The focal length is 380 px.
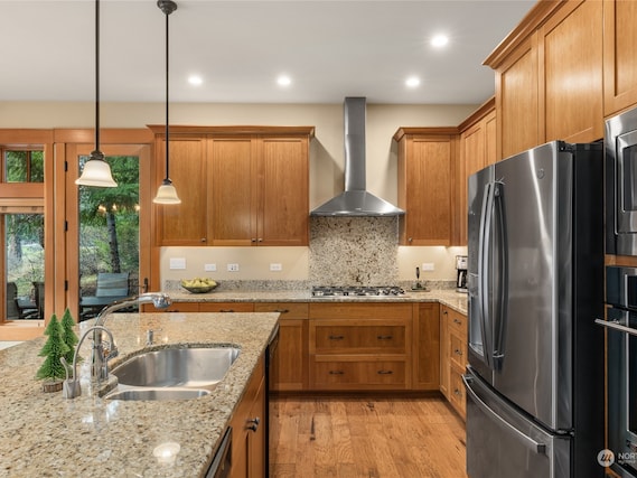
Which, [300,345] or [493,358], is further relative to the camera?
[300,345]

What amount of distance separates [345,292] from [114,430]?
2.90 meters

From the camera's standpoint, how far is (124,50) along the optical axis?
119 inches

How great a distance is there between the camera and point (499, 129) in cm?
217

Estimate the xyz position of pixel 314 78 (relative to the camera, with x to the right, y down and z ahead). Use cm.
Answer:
(-4, -147, 348)

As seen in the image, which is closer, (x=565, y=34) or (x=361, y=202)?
(x=565, y=34)

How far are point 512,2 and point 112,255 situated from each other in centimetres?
422

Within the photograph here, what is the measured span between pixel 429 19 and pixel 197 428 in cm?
275

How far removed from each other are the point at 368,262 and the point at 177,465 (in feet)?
11.2

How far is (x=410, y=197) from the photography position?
3.79 m

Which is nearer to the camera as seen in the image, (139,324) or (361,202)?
(139,324)

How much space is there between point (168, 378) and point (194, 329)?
13.9 inches

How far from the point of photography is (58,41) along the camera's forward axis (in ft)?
9.51

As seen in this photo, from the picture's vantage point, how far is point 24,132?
161 inches

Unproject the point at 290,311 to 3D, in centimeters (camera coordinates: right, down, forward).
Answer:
(-26, 67, 352)

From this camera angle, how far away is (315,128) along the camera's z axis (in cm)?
402

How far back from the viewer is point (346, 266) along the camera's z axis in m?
4.14

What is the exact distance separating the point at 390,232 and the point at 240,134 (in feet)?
6.14

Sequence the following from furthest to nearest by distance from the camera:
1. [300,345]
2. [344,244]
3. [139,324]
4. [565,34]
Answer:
[344,244]
[300,345]
[139,324]
[565,34]

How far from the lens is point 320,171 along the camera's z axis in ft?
13.6

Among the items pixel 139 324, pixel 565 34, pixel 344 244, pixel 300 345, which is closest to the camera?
pixel 565 34

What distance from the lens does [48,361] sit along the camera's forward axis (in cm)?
127

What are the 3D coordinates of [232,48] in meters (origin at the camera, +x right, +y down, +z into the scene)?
(-0.67, -1.48, 2.95)
